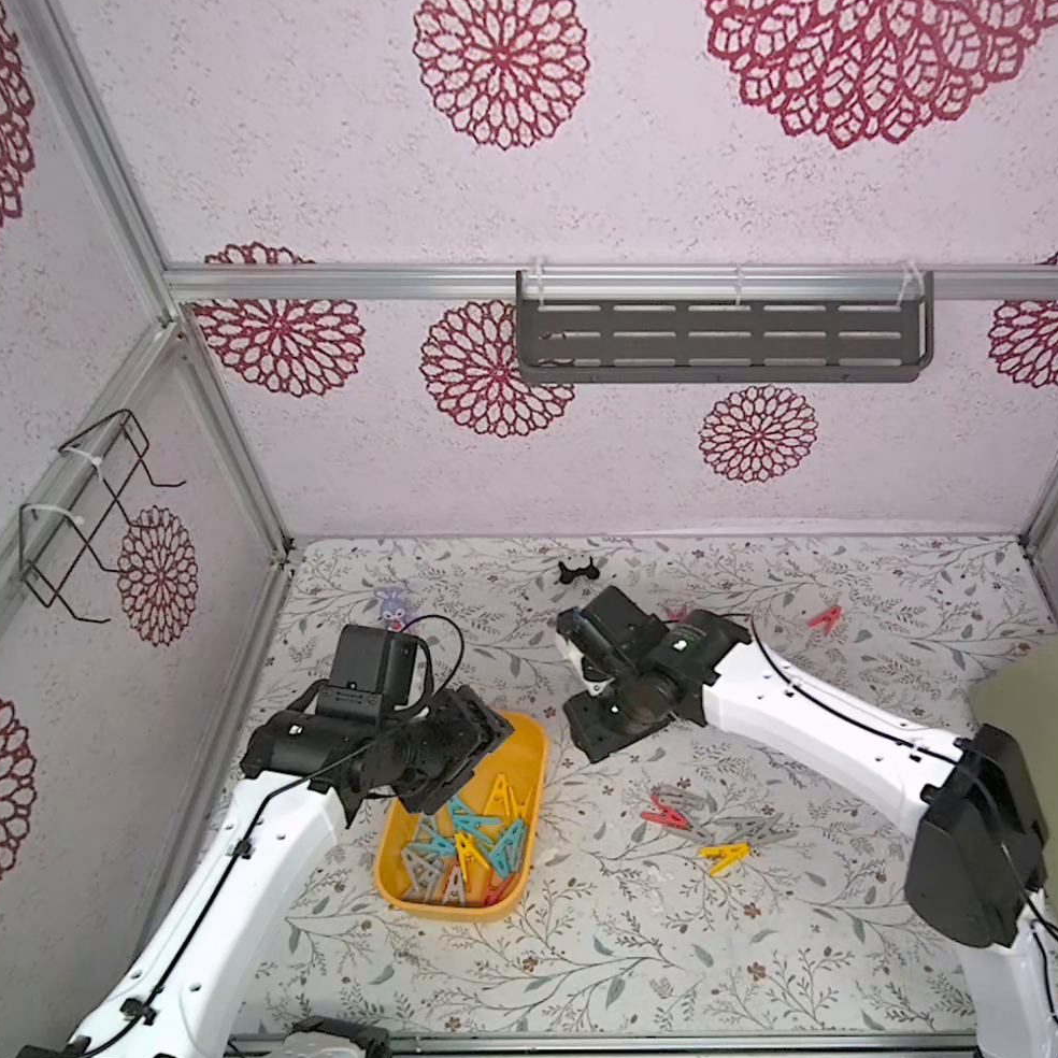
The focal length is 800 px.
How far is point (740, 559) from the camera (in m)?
1.219
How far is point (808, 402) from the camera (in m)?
1.112
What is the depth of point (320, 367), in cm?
105.2
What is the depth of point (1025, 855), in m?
0.540
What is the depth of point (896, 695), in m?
1.064
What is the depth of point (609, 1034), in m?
0.807
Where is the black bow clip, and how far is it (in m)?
(591, 571), 1.199 m
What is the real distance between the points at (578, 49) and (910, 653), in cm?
82.1
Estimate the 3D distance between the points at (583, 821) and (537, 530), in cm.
50.6
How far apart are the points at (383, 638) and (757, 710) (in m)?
0.287
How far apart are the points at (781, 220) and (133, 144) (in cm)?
70.3
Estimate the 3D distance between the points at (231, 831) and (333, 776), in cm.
6.6
